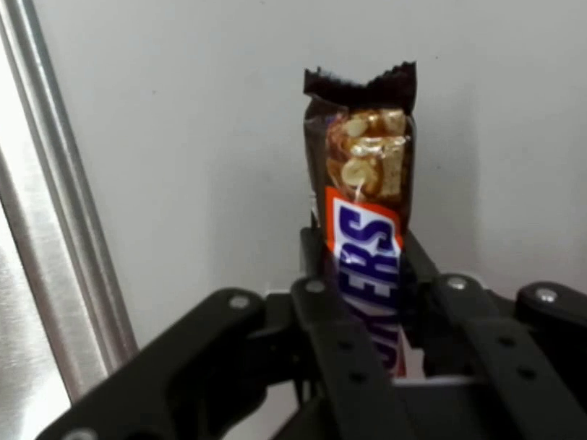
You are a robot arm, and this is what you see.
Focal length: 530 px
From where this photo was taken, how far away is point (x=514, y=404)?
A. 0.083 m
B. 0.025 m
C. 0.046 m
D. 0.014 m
A. 0.083 m
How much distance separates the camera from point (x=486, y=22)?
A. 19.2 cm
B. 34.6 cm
A. 19.2 cm
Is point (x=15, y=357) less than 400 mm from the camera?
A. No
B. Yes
B. Yes
